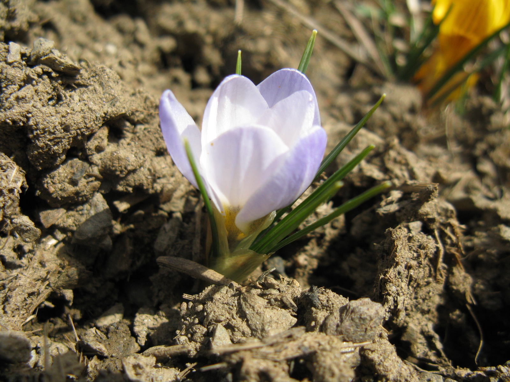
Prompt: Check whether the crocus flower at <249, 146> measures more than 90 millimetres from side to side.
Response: No.

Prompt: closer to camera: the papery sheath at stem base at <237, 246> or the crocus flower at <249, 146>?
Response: crocus flower

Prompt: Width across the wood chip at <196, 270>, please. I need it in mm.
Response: 4

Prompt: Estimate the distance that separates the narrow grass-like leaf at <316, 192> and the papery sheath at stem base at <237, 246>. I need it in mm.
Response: 30

